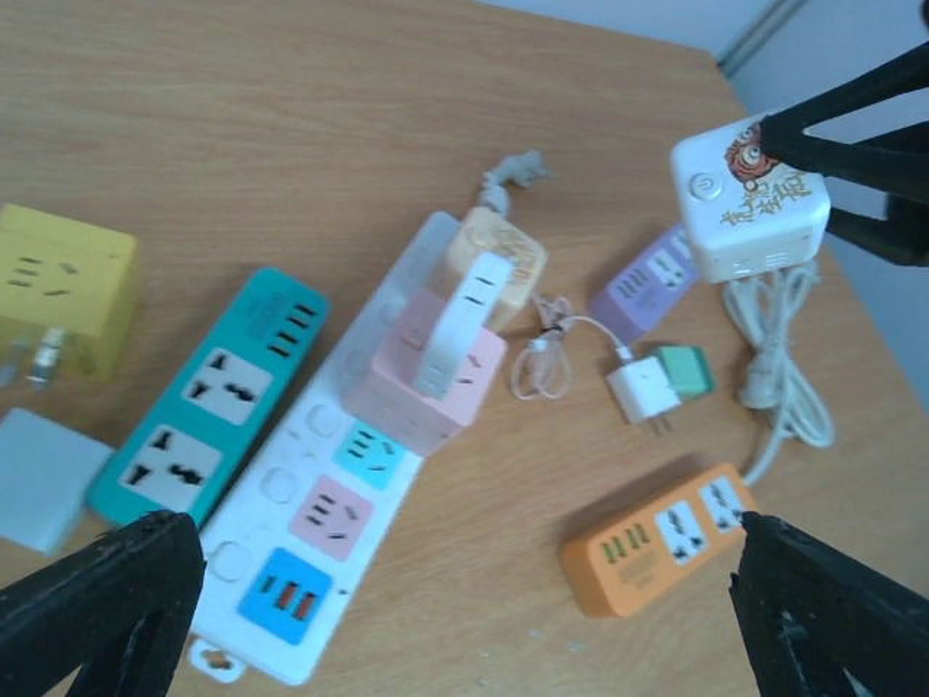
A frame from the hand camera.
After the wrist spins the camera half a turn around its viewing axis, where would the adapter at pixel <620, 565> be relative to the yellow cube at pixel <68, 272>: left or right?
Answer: left
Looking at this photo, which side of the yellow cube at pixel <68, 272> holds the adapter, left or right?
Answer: right
